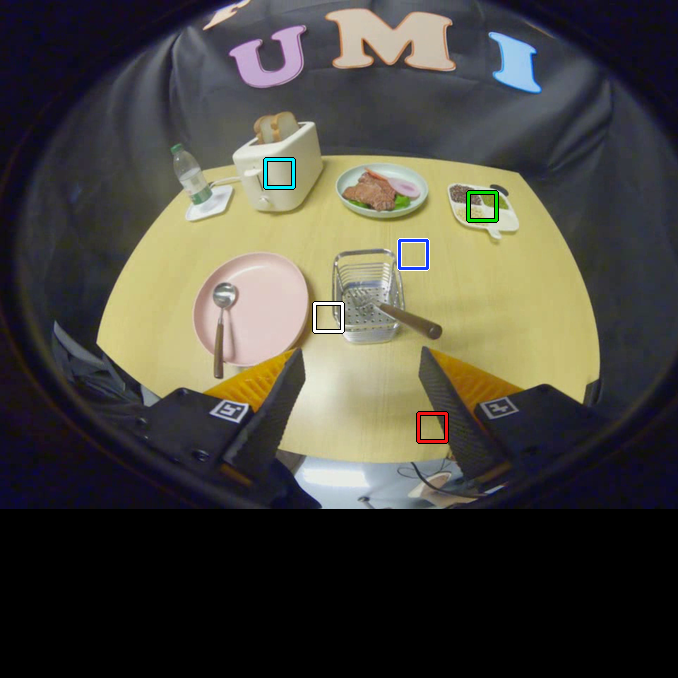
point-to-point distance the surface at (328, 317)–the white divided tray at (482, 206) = 40.9 cm
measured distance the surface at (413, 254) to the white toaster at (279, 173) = 30.9 cm
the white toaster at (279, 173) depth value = 41.7 cm
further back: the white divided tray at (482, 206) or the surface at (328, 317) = the white divided tray at (482, 206)
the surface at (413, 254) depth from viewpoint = 39.2 cm
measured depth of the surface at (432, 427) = 20.0 cm
